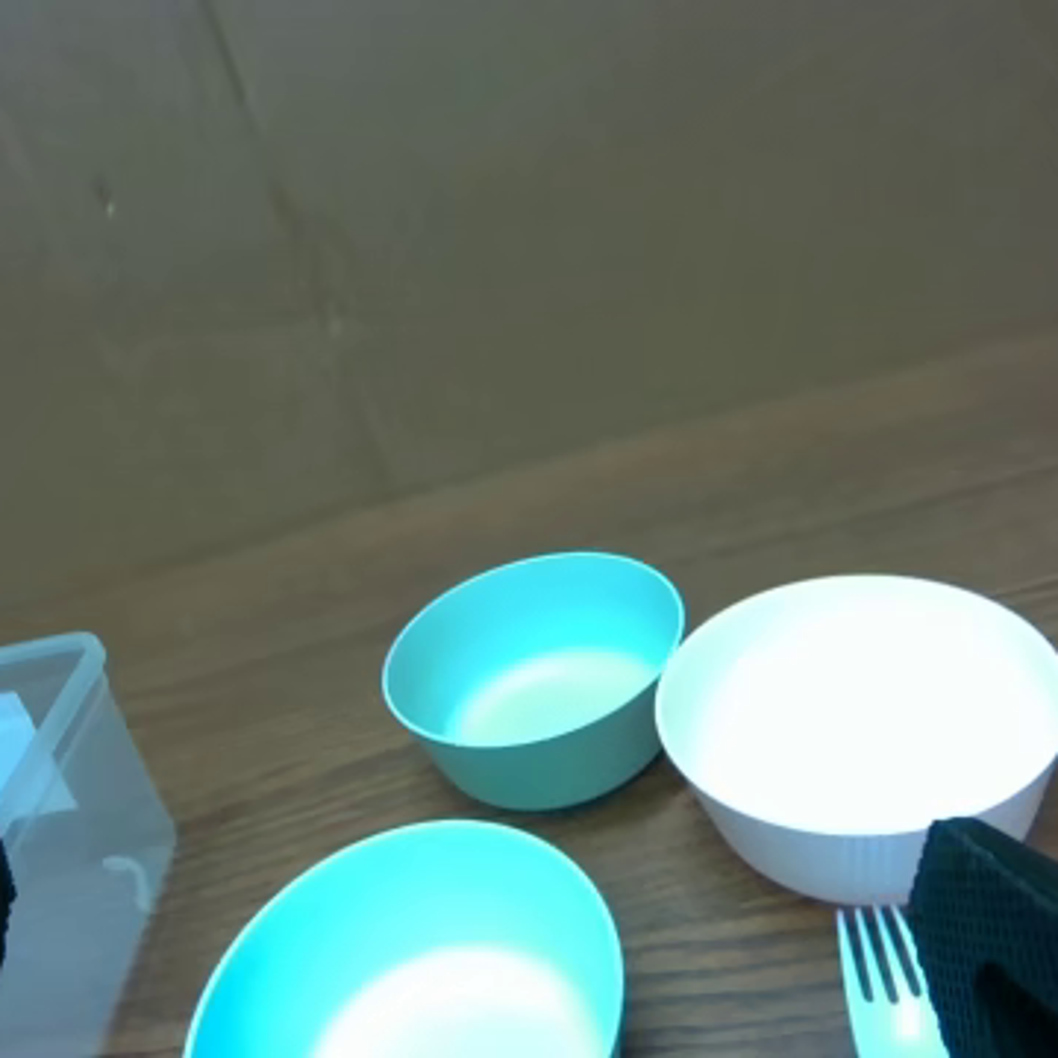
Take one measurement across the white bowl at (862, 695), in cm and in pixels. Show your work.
Actual size ≈ 11.4 cm
Edges: (708, 813), (1037, 632)
Size in pixels = √((1037 - 708)² + (813 - 632)²) = 376 px
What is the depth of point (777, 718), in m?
0.341
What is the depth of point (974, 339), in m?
0.585
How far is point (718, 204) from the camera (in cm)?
55.3
